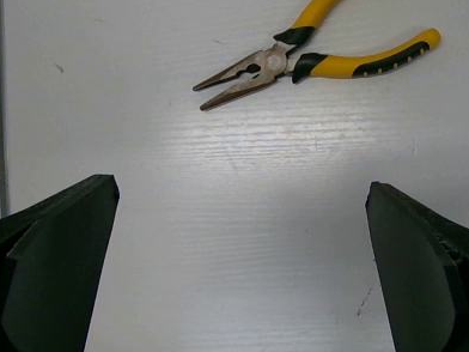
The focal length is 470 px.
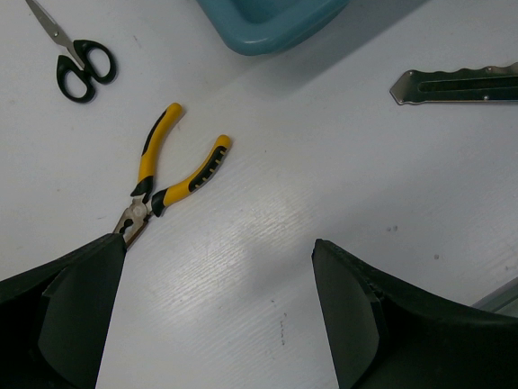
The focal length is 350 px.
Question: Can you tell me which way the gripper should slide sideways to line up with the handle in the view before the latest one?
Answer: right

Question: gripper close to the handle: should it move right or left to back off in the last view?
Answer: right

